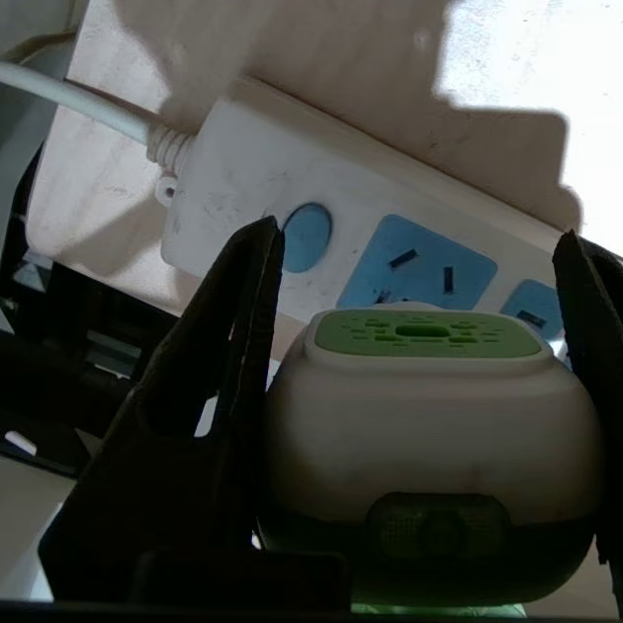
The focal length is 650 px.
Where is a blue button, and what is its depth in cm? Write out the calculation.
Position in the image: (308, 237)
Edges: (307, 204), (309, 269)
Size in the image = √((309 − 307)² + (269 − 204)²) = 65 px
Real size ≈ 2.1 cm
Distance from the camera = focal length × real size ÷ size in the image = 650 × 2.1 ÷ 65 = 21.0 cm
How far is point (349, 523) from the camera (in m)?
0.076
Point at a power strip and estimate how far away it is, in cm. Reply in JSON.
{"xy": [243, 161], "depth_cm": 19.6}
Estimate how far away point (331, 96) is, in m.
0.207
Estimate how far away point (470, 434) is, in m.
0.077
